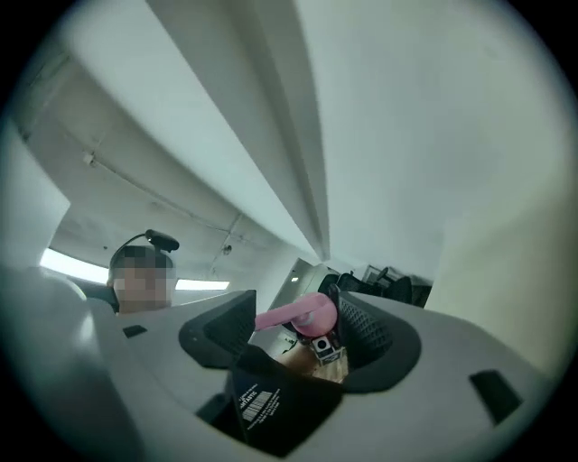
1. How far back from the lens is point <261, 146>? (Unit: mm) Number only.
396
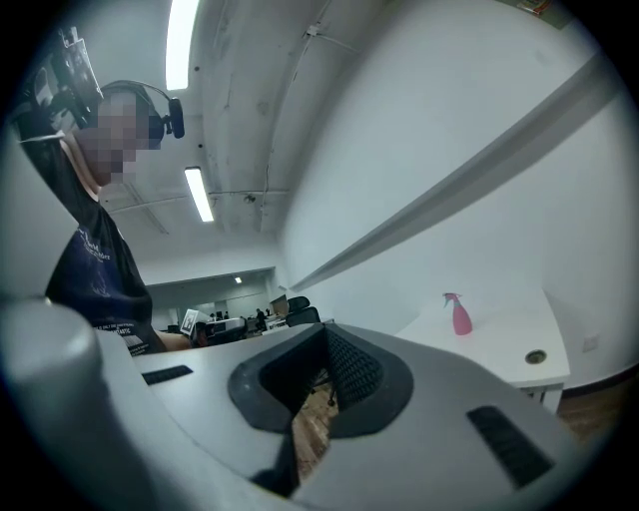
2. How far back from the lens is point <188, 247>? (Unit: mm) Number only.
2802
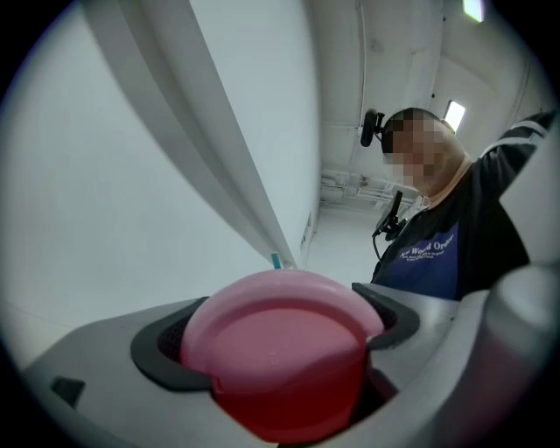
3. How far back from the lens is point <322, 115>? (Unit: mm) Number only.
1442
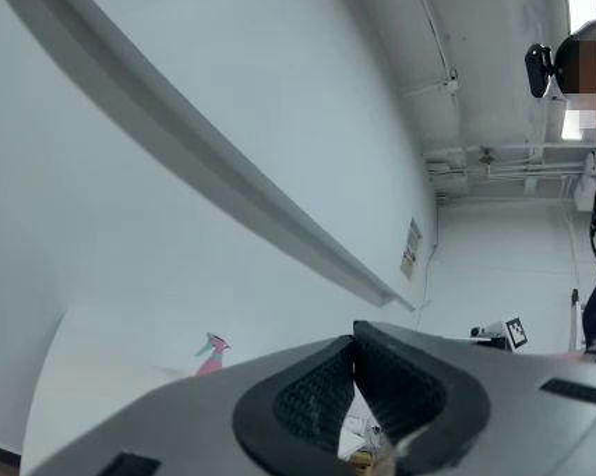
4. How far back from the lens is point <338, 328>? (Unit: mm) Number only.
1415
